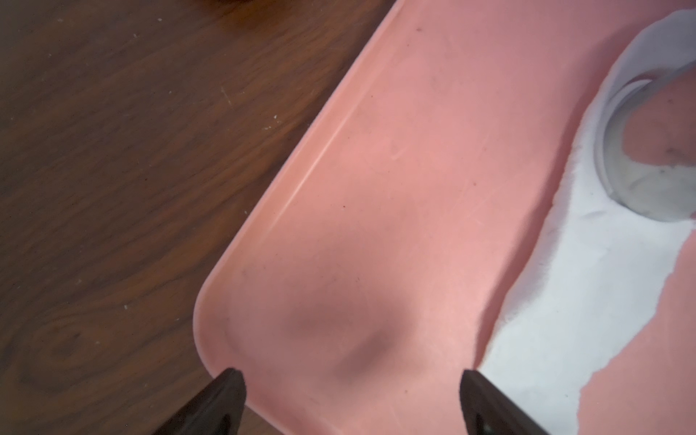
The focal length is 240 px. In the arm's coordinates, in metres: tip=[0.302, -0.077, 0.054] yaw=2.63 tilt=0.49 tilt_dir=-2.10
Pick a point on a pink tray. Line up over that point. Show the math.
Pink tray: pixel (365, 270)
Spot straight below the gripper: (348, 325)
Offset right in the image ≈ 0.010 m
Offset up in the image ≈ 0.027 m
Image right, in the arm's axes = (cos(yaw), sin(yaw)) = (cos(2.63), sin(2.63)) = (-0.872, 0.490)
Image up, in the arm's axes = (-sin(yaw), cos(yaw)) = (-0.490, -0.872)
Move = offset right · image right + offset up · image up = 0.010 · (-0.872, 0.490) + 0.027 · (-0.490, -0.872) = (-0.022, -0.019) m
Target = tip + move = (0.302, -0.077) + (-0.022, -0.019) = (0.280, -0.096) m
Length of the move = √((-0.022)² + (-0.019)²) = 0.029 m
Lined up before moving (within 0.02 m)? 0.029 ≥ 0.02, so no
